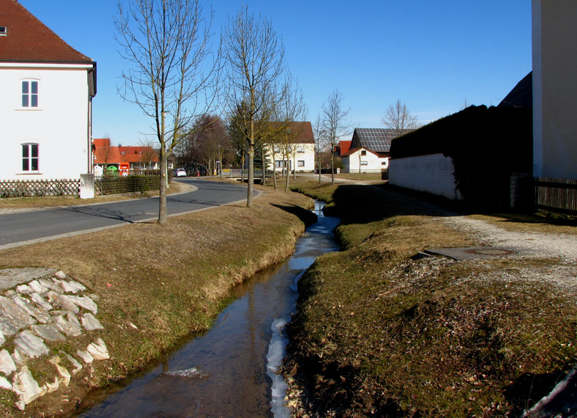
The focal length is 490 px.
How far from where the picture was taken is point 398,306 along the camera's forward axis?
23.4ft

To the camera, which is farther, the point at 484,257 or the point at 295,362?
the point at 484,257

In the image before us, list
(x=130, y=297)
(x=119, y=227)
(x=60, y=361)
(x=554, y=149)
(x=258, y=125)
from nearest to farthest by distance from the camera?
1. (x=60, y=361)
2. (x=130, y=297)
3. (x=119, y=227)
4. (x=554, y=149)
5. (x=258, y=125)

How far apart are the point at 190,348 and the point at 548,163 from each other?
48.6 ft

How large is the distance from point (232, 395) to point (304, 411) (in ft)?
3.72

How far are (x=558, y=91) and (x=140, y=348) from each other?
16181 millimetres

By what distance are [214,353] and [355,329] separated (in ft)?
7.75

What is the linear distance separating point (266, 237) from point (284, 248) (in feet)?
2.76

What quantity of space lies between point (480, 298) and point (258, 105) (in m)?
16.3

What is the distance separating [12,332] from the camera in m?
5.88

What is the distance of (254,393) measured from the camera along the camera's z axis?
6.27m

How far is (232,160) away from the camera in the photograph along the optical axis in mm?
76782

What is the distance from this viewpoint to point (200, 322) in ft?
28.8

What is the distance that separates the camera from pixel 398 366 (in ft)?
17.6

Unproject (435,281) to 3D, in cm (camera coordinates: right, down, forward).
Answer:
(234, 115, 776)

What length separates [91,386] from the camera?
6.11 meters

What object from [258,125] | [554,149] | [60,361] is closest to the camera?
[60,361]

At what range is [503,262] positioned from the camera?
27.4 feet

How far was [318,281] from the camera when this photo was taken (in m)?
10.2

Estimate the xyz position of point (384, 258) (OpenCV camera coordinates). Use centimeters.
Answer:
(205, 105, 1033)

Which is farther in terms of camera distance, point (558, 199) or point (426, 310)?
point (558, 199)

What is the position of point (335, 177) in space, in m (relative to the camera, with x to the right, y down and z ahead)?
(5.61, -3.79, 57.72)

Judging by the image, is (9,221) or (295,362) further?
(9,221)
